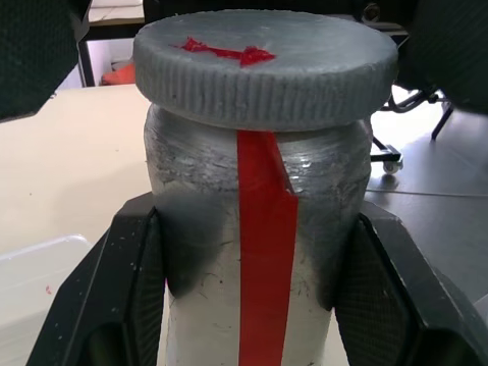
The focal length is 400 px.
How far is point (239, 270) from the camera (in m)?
0.07
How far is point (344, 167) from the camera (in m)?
0.07
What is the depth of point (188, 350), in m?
0.09
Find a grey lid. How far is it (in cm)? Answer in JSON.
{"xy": [331, 74], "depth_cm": 5.8}
